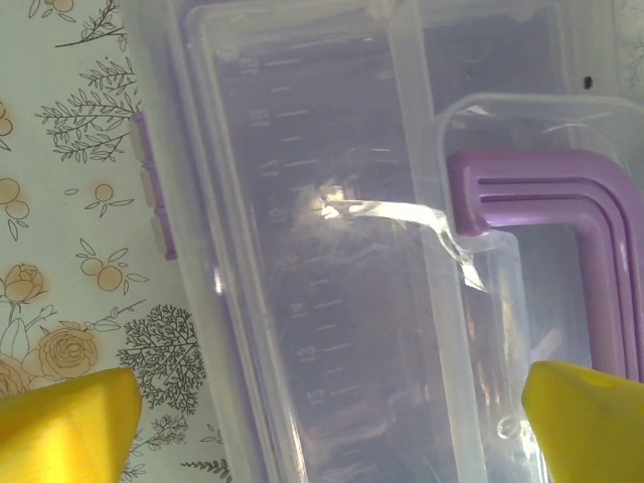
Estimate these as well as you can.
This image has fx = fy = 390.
depth to pixel <370, 137> ... 21 centimeters
pixel <539, 39> minus pixel <220, 39> depth ... 3 centimeters
pixel <236, 73> distance from lens ... 20 centimeters
pixel <201, 220> camera depth ... 20 centimeters
Distance (pixel <370, 137>, pixel <181, 328>) ... 14 centimeters
d(pixel <294, 376>, pixel <236, 73>) ... 16 centimeters
depth to pixel <181, 328> ... 20 centimeters
